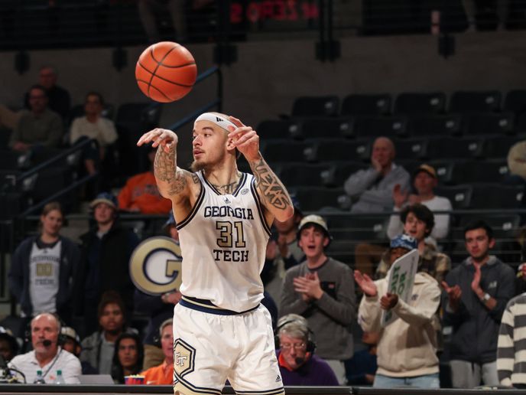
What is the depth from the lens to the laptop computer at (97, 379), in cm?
1396.9
